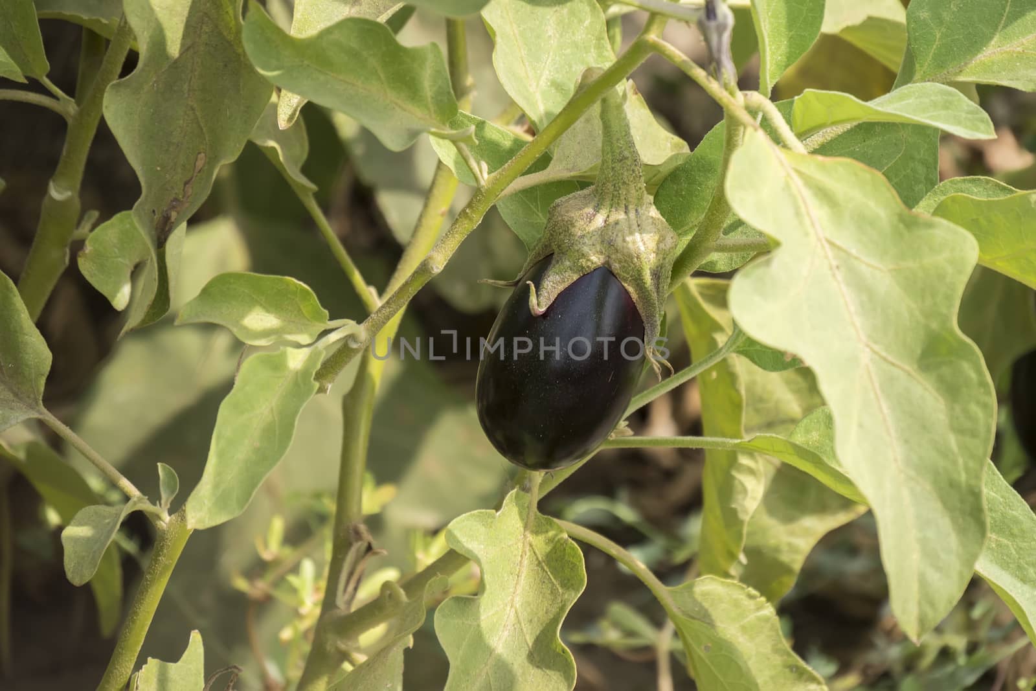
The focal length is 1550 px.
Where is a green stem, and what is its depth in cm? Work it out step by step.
Position in the image: (490, 199)
Edge pixels: (319, 379), (661, 19)
Span in pixels = √((661 - 319)² + (379 - 19)²) = 497 px
True span ≈ 17.5 cm
Distance = focal length · true span / span in pixels = 1550 · 17.5 / 497 = 54.6 cm
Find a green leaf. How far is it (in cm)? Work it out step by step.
Position in the image: (875, 357)
Edge pixels: (764, 136), (963, 589)
Span in pixels = √((963 - 764)² + (589 - 136)²) = 495 px
True span ≈ 14.8 cm
Distance = focal length · true span / span in pixels = 1550 · 14.8 / 495 = 46.3 cm
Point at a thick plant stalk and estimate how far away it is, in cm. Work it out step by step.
Position in the image: (67, 183)
Edge pixels: (30, 316), (123, 17)
Span in pixels = √((123 - 30)² + (316 - 17)²) = 313 px
True span ≈ 13.5 cm
Distance = focal length · true span / span in pixels = 1550 · 13.5 / 313 = 66.9 cm
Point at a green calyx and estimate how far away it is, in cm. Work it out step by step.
Position in the image: (609, 230)
Edge pixels: (609, 91), (657, 371)
Span in pixels = √((657 - 609)² + (371 - 91)²) = 284 px
True span ≈ 10.3 cm
Distance = focal length · true span / span in pixels = 1550 · 10.3 / 284 = 56.2 cm
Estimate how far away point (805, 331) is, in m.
0.454
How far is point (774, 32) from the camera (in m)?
0.554
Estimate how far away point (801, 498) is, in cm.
81.0
